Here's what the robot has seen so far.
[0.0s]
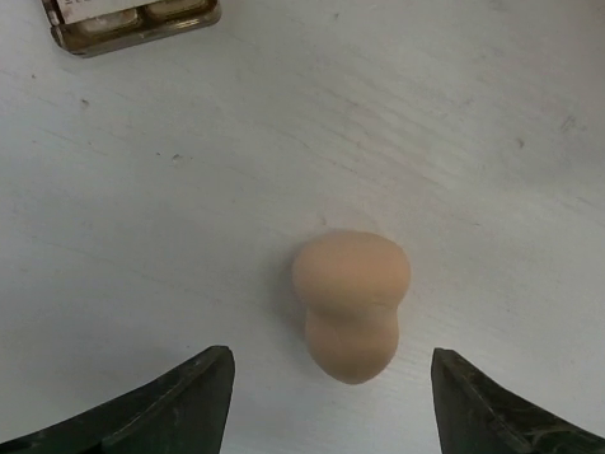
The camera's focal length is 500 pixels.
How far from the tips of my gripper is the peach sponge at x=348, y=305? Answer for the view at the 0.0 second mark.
Approximately 0.018 metres.
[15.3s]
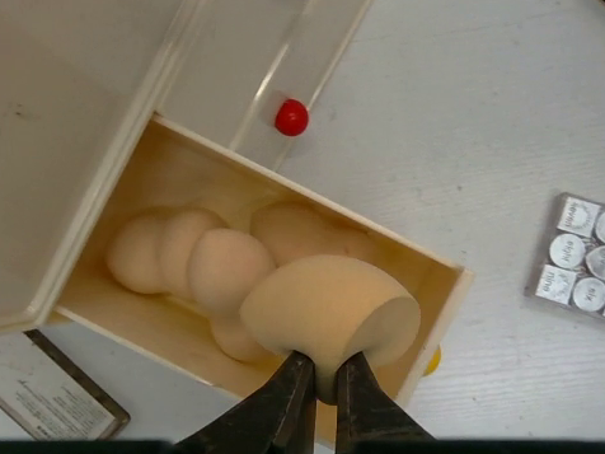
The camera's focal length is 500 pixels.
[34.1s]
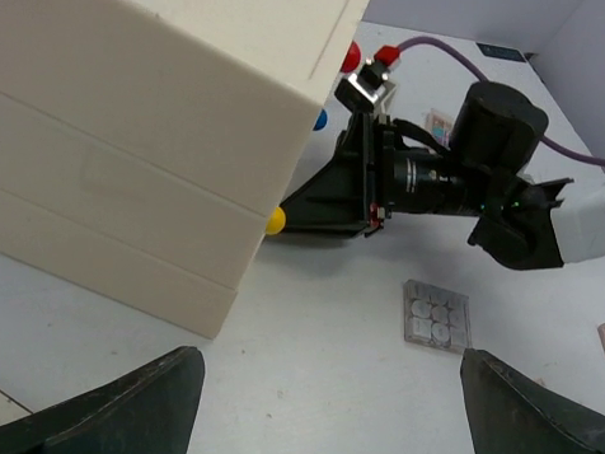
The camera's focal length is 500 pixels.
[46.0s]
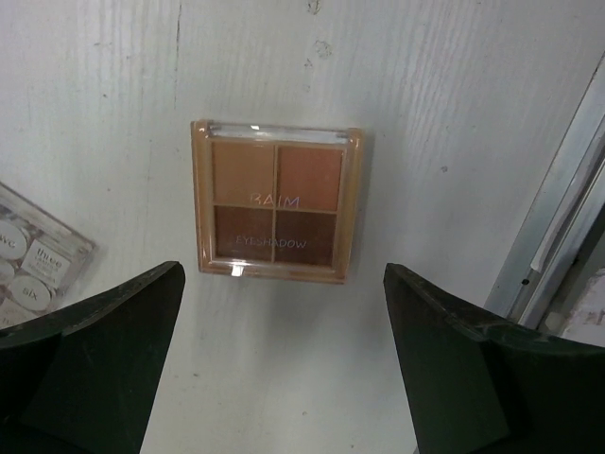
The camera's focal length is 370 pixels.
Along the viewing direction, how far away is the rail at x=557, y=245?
It's roughly 0.163 metres from the lens.
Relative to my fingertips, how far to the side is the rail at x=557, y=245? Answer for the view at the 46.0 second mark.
It's 0.122 metres to the right.
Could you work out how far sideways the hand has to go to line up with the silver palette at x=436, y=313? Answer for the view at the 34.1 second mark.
0.091 metres to the right.
